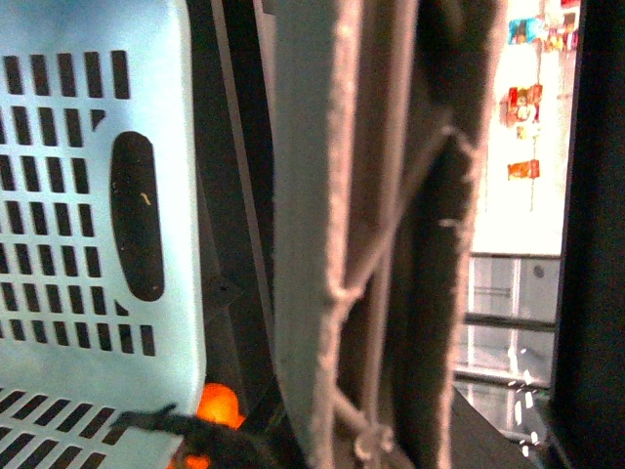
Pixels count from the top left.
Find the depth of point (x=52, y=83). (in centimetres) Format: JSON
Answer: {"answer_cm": 23.1}
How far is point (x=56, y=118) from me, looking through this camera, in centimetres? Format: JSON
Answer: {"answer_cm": 23.6}
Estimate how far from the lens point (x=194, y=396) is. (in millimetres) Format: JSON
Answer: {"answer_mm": 248}
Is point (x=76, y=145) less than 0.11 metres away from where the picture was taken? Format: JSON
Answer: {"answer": false}
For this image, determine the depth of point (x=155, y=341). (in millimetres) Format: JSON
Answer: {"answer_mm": 252}
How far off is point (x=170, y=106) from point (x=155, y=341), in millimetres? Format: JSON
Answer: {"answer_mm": 146}
